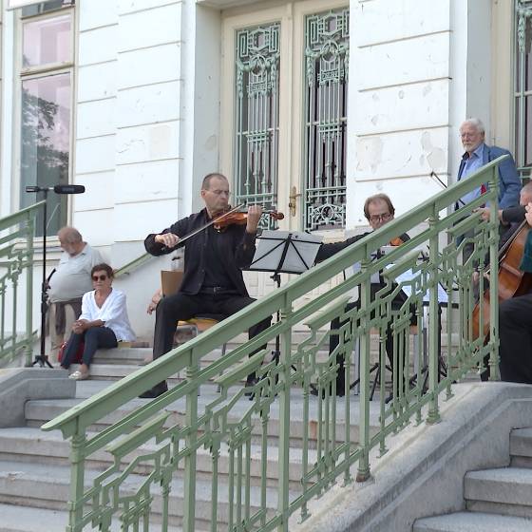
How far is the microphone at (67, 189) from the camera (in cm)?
799.6
